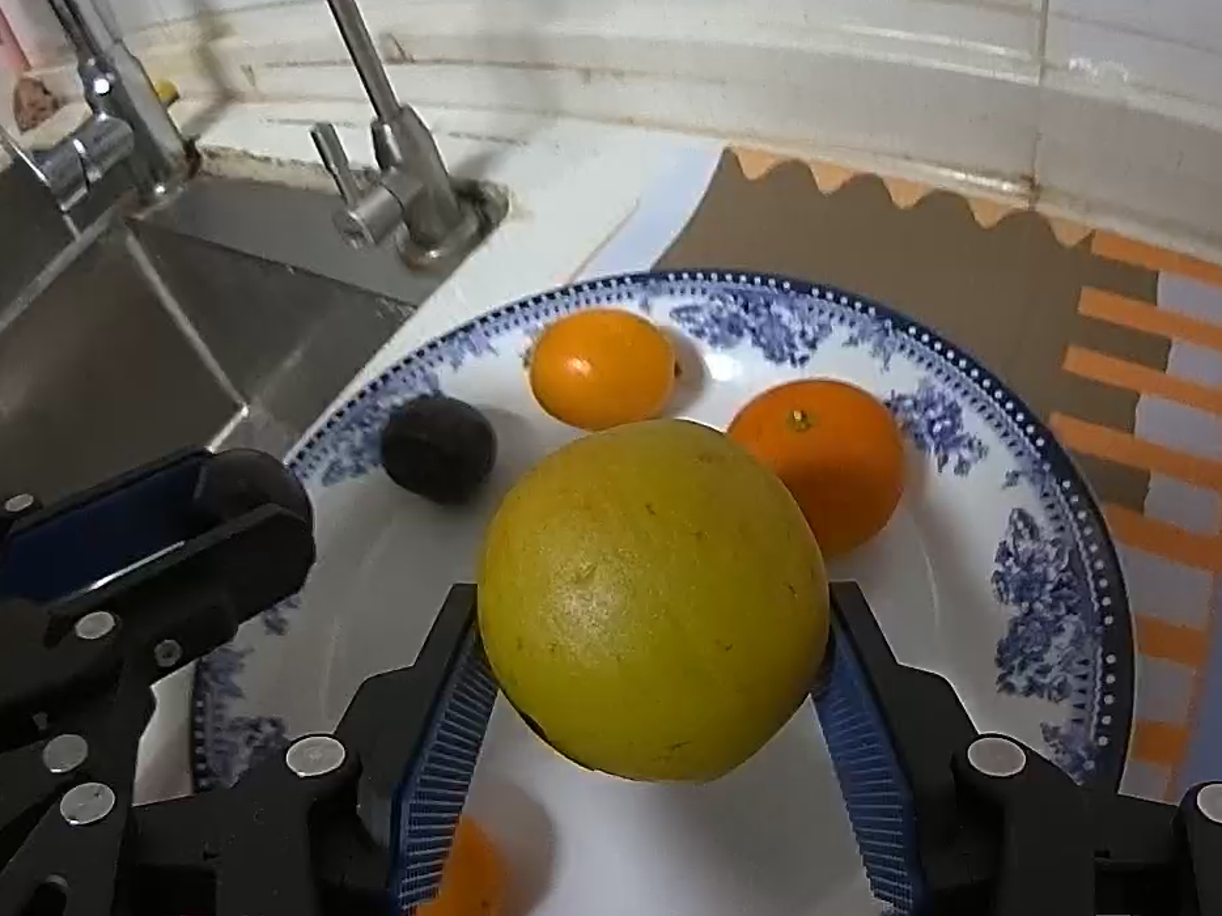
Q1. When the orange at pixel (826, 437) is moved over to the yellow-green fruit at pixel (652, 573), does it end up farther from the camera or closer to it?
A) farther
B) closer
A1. B

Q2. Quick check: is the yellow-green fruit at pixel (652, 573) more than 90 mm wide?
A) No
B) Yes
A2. A

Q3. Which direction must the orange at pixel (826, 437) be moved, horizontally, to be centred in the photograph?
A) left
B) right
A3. A

